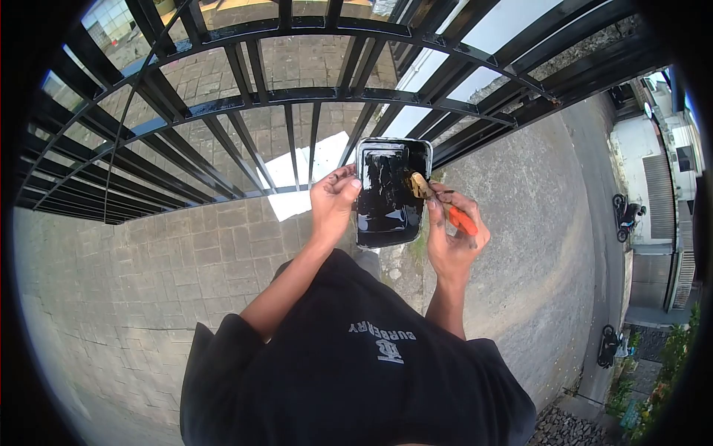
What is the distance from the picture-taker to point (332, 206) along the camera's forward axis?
32.0cm

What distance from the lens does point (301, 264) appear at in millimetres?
323

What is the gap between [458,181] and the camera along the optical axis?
5.880 feet

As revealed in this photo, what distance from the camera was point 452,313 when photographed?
1.042ft

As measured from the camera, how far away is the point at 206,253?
4.137 ft

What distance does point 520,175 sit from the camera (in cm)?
213.1

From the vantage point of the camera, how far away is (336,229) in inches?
12.82

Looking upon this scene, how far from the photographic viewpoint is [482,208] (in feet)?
6.229

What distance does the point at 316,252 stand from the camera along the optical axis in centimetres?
32.7

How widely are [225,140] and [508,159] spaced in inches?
102.27

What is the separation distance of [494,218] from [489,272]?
20.26 inches

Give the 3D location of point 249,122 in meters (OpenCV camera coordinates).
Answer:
(-0.790, -0.739, 1.341)

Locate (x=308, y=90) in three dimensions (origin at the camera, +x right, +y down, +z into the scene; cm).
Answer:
(-11.7, -30.3, 42.5)

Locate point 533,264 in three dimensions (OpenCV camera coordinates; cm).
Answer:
(206.2, 43.4, 215.2)

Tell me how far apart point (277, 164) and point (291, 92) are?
1.035m

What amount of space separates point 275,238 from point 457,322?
4.201 feet

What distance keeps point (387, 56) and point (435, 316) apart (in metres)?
2.125
